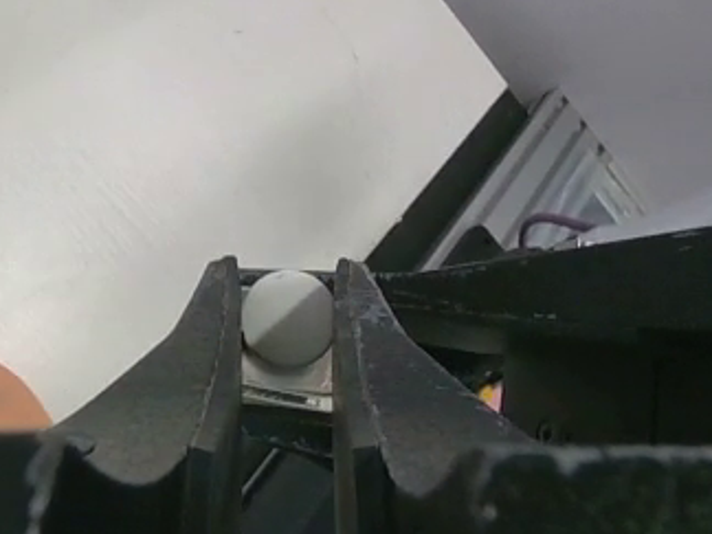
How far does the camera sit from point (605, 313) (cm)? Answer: ~16.6 cm
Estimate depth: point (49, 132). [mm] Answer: ~491 mm
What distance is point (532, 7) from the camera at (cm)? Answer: ~77.8 cm
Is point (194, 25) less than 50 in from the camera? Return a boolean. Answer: true
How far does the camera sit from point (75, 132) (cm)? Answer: ~50.1 cm
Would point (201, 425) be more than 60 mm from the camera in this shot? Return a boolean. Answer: true
